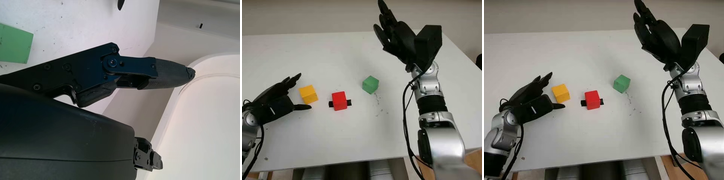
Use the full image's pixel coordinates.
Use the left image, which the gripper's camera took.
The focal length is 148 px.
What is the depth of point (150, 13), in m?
0.757
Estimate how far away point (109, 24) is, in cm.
48.4
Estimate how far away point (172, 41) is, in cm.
137.9
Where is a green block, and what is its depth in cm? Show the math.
Pixel: (14, 44)
Edges: (12, 62), (16, 28)
Apparent size = √((16 - 12)² + (62 - 28)²) = 34 px
Actual size ≈ 4.9 cm
Depth = focal length · actual size / apparent size = 148 · 4.9 / 34 = 21.3 cm
